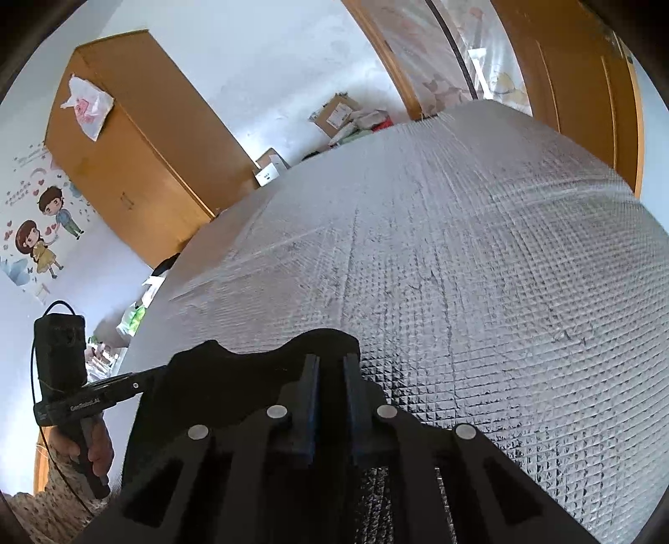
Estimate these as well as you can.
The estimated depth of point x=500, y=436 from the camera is 8 cm.
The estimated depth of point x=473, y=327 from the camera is 12 cm.
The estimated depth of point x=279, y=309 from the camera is 22 cm.
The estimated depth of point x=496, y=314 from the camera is 12 cm.
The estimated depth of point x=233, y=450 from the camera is 6 cm.
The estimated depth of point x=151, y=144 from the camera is 76 cm.
